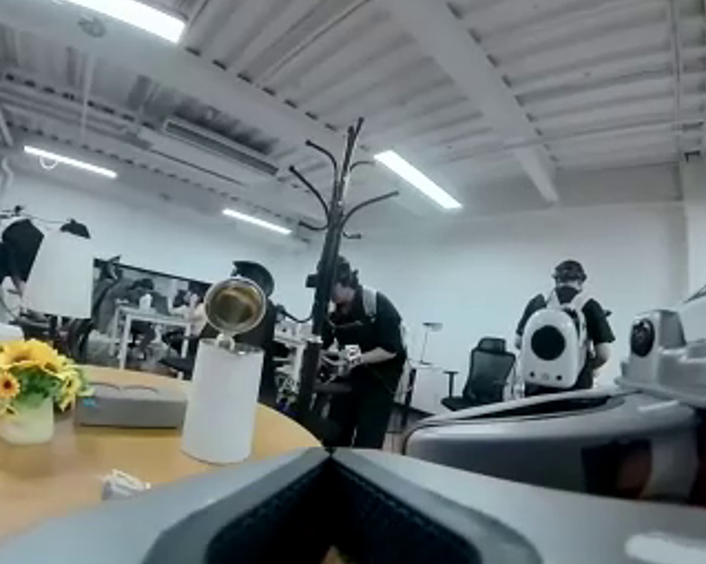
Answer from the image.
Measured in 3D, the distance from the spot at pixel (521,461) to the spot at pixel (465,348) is 3.88 metres.
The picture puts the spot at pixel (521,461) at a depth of 0.10 metres.
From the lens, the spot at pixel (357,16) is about 1.83 metres away.
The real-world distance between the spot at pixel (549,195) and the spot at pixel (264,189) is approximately 3.55 metres.
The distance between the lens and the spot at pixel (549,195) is 3.21 metres.
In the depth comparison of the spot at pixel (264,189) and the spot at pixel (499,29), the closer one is the spot at pixel (499,29).
